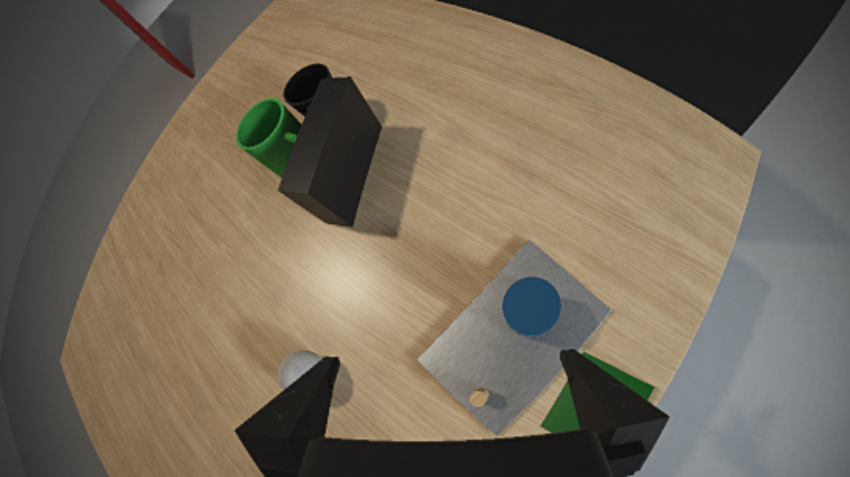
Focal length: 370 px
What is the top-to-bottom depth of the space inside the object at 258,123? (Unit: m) 0.083
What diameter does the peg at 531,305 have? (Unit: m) 0.048
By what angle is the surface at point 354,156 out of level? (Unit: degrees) 90
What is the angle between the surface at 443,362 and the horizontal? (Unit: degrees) 0
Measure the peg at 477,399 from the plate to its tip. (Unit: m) 0.029
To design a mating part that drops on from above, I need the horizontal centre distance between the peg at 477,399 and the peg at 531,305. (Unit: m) 0.094
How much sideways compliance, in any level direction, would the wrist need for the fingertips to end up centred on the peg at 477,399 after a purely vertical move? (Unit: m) 0.044
